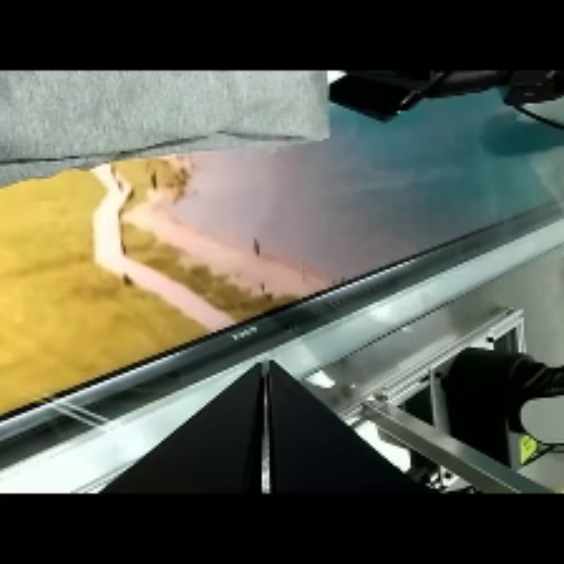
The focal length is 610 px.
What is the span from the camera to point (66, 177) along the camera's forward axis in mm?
413

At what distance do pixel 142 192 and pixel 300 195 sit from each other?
0.174 meters

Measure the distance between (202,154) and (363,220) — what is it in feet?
0.736

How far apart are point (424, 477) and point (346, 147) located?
0.388m

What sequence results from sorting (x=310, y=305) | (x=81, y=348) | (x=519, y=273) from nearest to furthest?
(x=81, y=348) → (x=310, y=305) → (x=519, y=273)

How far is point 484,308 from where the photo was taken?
81.6 cm

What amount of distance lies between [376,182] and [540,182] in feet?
1.348

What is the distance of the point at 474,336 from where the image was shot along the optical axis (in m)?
0.768

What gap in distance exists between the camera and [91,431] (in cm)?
42.6

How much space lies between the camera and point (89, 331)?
0.439 m

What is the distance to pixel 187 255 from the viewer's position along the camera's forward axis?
1.608 feet

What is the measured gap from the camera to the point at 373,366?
65.0 cm

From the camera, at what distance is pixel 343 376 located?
61.6 centimetres

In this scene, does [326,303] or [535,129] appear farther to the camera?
[535,129]

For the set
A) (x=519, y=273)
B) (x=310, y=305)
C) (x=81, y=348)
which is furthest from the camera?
(x=519, y=273)

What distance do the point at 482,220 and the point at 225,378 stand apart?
485mm

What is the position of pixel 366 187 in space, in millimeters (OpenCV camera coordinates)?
(110, -110, 641)

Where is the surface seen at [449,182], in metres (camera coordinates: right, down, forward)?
(0.233, -0.136, 0.753)

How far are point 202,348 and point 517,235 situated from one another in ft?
1.853

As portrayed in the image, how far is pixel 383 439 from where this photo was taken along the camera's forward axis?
65.0cm

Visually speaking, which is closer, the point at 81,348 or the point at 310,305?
the point at 81,348

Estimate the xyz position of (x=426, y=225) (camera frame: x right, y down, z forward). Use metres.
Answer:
(0.198, -0.080, 0.730)
